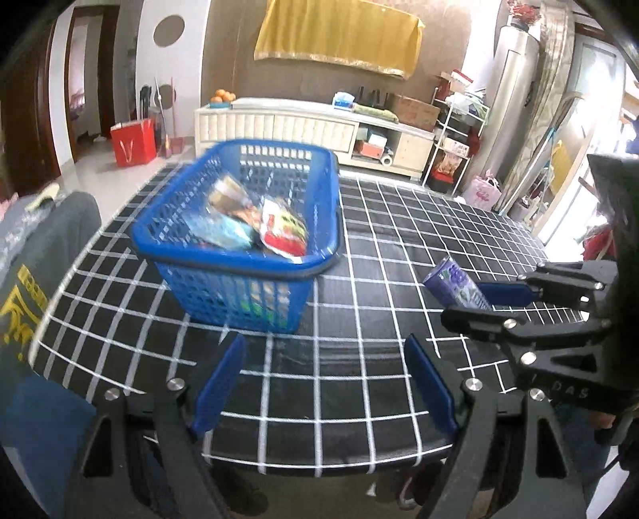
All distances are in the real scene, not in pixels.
A straight line from pixel (192, 359) to pixel (439, 171) would be 2.0m long.
A straight line from pixel (347, 148) to pixel (430, 120) would be 0.7m long.
A straight line from pixel (325, 433) to pixel (407, 149) would be 1.8m long.
Of the two, pixel (439, 171) and pixel (192, 359), the one nearest the camera is pixel (192, 359).
Between pixel (407, 149) and pixel (325, 433), the one that comes first in depth is pixel (325, 433).
Along the camera's viewing axis, pixel (430, 120) is 1.5m out.
Pixel (455, 137) sits 1.4m from the camera.
The range from the camera to pixel (347, 148) is 1.6m.
